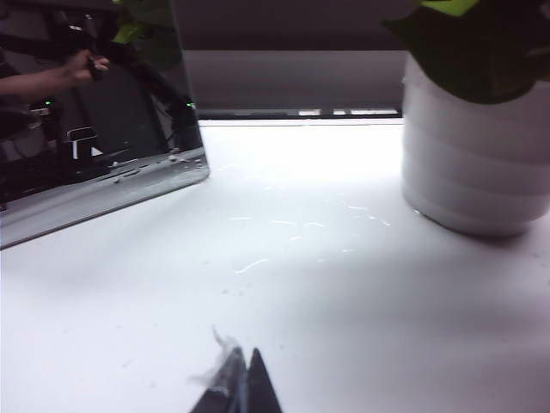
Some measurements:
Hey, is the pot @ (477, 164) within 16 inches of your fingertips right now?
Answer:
Yes
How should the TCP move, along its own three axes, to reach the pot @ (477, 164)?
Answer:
5.5 inches to the right, 1.0 inches down and 7.3 inches forward
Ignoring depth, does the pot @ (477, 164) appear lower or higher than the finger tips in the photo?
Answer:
Higher
